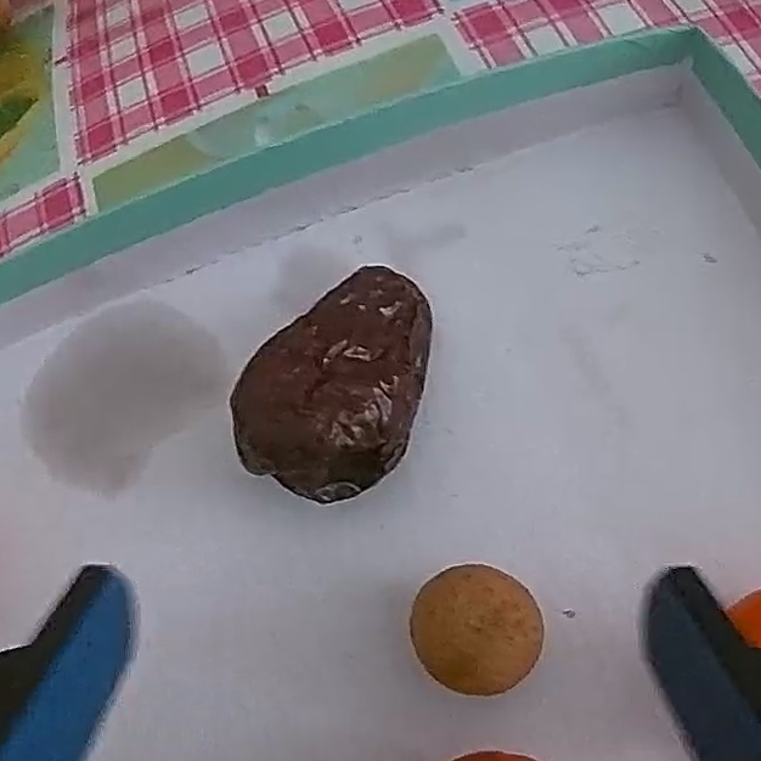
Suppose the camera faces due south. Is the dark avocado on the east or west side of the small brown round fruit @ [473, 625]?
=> East
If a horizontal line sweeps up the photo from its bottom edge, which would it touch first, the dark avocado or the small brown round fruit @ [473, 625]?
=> The small brown round fruit
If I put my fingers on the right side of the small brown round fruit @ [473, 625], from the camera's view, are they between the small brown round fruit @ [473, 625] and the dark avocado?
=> No
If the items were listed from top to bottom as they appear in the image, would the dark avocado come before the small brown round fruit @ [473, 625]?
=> Yes
